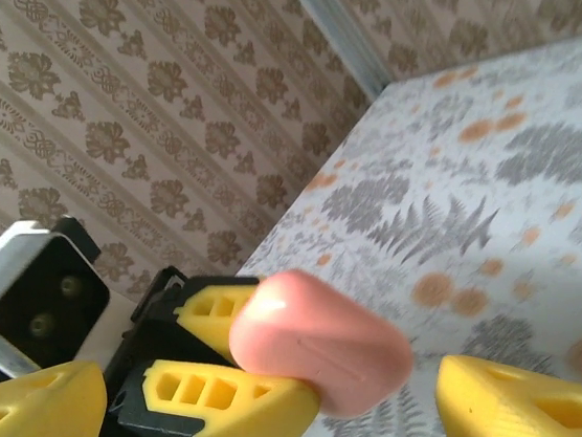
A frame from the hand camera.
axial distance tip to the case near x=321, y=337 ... 27 mm
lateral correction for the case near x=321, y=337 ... right
